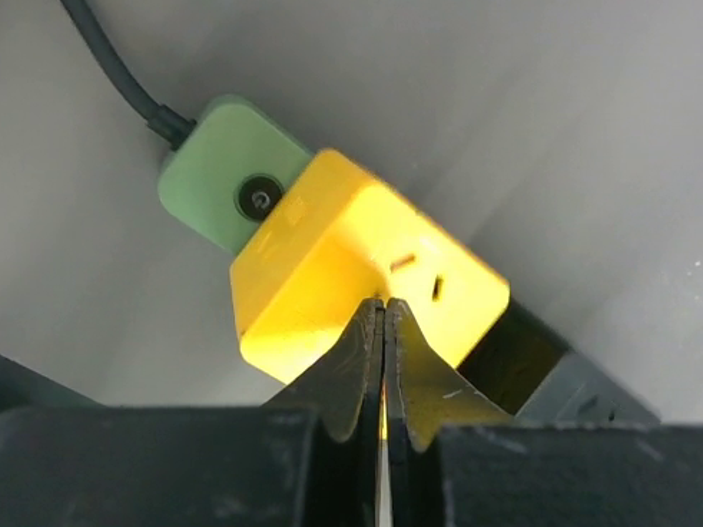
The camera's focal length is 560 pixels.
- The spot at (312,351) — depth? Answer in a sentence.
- In this image, the depth of the spot at (312,351) is roughly 151 millimetres.
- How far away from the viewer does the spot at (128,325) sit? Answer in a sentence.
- From the viewpoint of this photo, the spot at (128,325) is 234 millimetres away.
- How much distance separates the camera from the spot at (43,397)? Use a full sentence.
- The camera's distance to the spot at (43,397) comes out to 242 millimetres.
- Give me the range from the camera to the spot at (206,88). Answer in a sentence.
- The camera is separated from the spot at (206,88) by 208 millimetres.
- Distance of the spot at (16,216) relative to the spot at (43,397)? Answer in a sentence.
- The straight-line distance between the spot at (43,397) and the spot at (16,216) is 80 millimetres.
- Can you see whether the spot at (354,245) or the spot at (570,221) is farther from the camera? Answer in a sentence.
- Out of the spot at (354,245) and the spot at (570,221), the one further from the camera is the spot at (570,221).
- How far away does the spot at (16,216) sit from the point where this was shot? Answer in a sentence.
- Looking through the camera, the spot at (16,216) is about 209 millimetres away.
